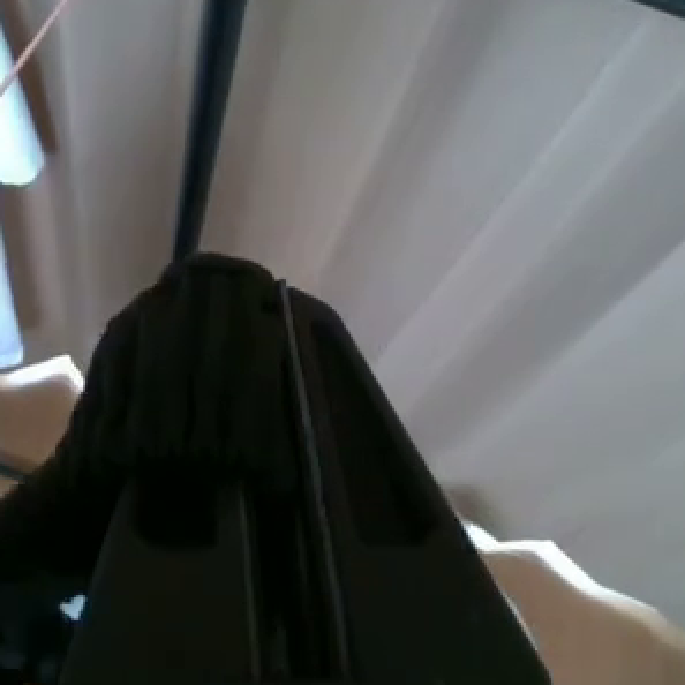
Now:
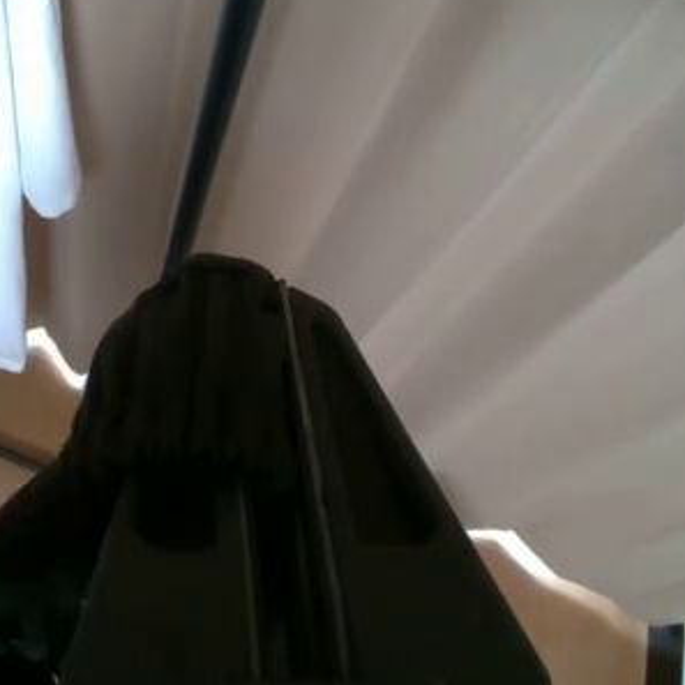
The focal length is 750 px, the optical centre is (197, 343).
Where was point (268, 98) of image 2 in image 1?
[271, 123]
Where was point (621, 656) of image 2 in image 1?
[669, 665]
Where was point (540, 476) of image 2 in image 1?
[572, 485]
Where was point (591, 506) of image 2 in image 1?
[626, 514]
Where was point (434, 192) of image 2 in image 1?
[442, 207]
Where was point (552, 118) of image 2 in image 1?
[553, 130]
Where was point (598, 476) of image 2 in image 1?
[631, 483]
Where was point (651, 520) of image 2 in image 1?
out of view
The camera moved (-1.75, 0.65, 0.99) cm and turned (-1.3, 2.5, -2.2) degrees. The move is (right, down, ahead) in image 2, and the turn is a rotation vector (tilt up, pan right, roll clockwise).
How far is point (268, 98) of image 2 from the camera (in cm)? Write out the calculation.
Same point in image 1: (271, 123)
Lens distortion: small
Corrected for the turn = (271, 123) rotated by (1.3, -2.5, 2.2) degrees = (247, 108)
Disparity in x = 247 - 268 = -21 px
Pixels from centre = 247 - 197 = 50 px
Depth = (focal length * move right - pixels from centre * move ahead) / disparity = (750 * (-1.75) - 50 * 0.99) / (-21) = (-1312.5 - 49.5) / (-21) = -1362 / (-21) = 64.9 cm
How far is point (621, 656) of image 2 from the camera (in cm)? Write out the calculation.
Same point in image 1: (669, 665)
Lens distortion: too large to triangulate
Estimated depth ~ 132.3 cm
